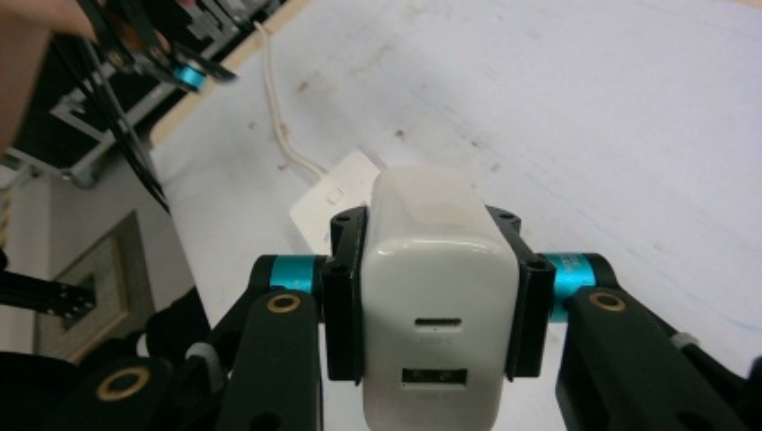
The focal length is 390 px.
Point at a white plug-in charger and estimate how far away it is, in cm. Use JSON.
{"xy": [441, 264], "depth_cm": 7.0}
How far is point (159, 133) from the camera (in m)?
0.575
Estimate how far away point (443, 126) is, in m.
0.360
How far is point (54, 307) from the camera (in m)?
1.534
